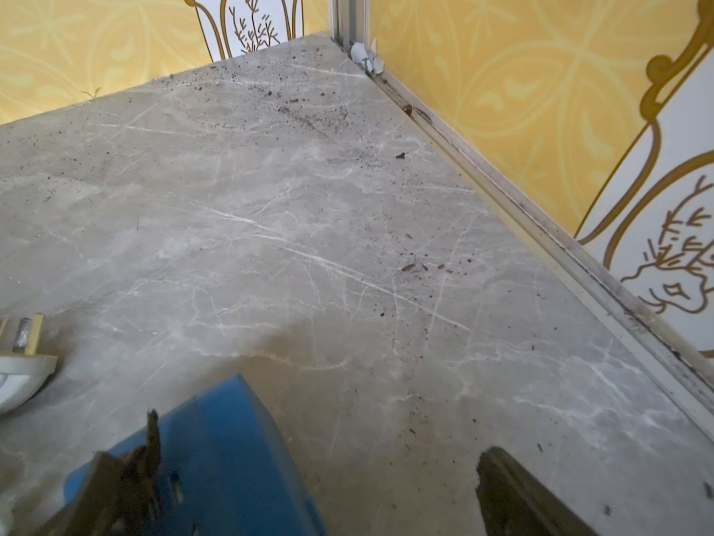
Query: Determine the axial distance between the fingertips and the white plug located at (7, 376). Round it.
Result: Something like 6cm.
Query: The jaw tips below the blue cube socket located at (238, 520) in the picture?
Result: No.
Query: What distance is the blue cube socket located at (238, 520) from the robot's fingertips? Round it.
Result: Around 2cm to the blue cube socket located at (238, 520).
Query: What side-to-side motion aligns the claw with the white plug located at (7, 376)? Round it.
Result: 15cm left or so.
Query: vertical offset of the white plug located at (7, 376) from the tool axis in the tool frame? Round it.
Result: In the gripper's frame, the vertical correction needed to align with the white plug located at (7, 376) is 3cm down.
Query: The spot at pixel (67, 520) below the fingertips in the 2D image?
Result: Yes.
